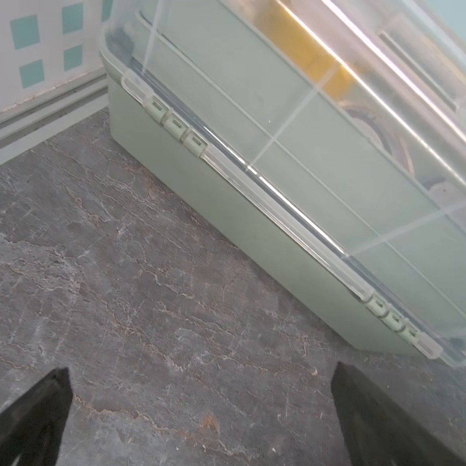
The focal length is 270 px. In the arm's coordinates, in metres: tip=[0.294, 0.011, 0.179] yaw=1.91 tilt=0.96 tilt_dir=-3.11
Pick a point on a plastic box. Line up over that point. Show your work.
Plastic box: pixel (354, 186)
Going straight down, the gripper lands at: (126, 371)
Gap right in the image ≈ 0.113 m
Gap up in the image ≈ 0.107 m
Image right, in the arm's axes = (cos(yaw), sin(yaw)) = (cos(1.91), sin(1.91)) = (-0.333, 0.943)
Image up, in the arm's axes = (-sin(yaw), cos(yaw)) = (-0.943, -0.333)
Move = gap right × image right + gap up × image up = 0.113 × (-0.333, 0.943) + 0.107 × (-0.943, -0.333) = (-0.139, 0.071) m
New position = tip + move = (0.294, 0.011) + (-0.139, 0.071) = (0.155, 0.082) m
Distance to move = √((-0.139)² + 0.071²) = 0.156 m
Already lined up (within 0.02 m)? 0.156 ≥ 0.02, so no
